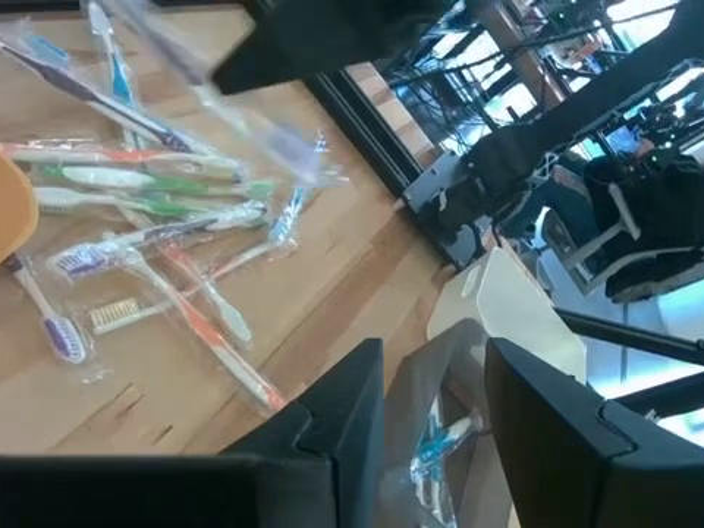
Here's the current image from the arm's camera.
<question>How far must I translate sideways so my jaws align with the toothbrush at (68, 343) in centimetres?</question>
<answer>21.0 cm to the left</answer>
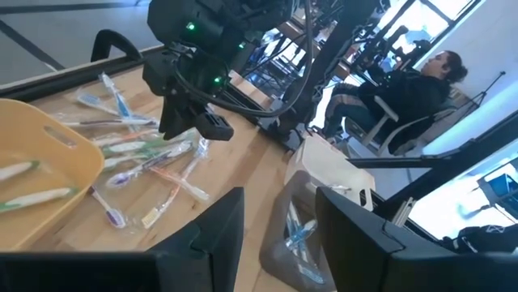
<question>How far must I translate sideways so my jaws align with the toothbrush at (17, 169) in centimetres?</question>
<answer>31.0 cm to the left</answer>
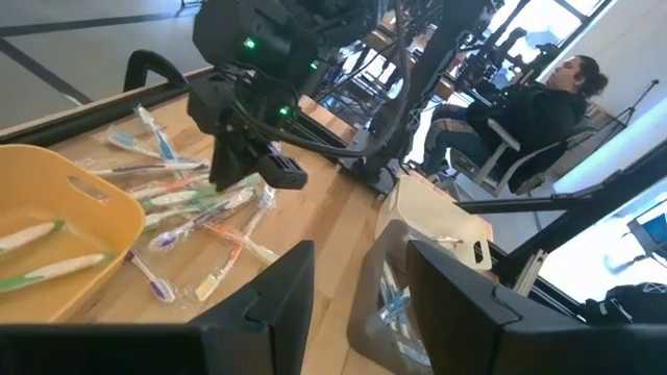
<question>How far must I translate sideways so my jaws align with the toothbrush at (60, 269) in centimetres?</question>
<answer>26.8 cm to the left</answer>
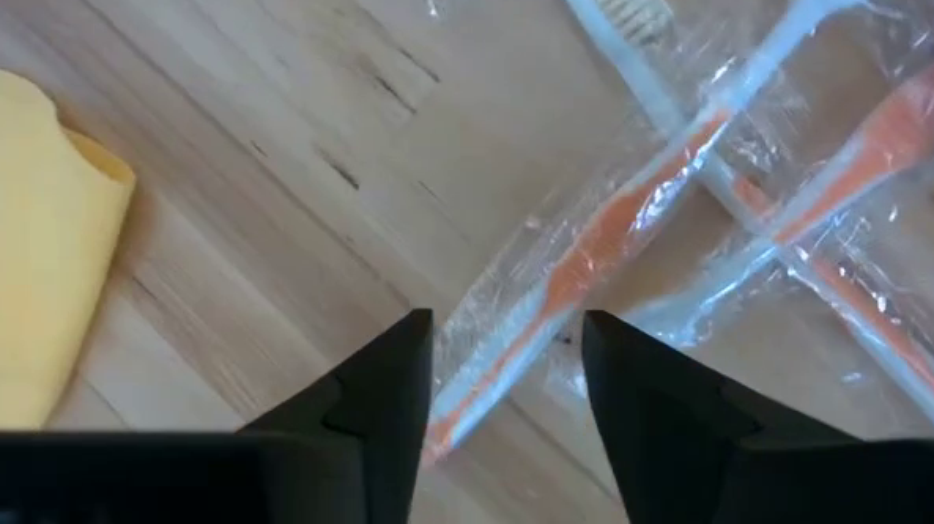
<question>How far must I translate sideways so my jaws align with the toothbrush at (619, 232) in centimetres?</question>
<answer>2.7 cm to the right</answer>
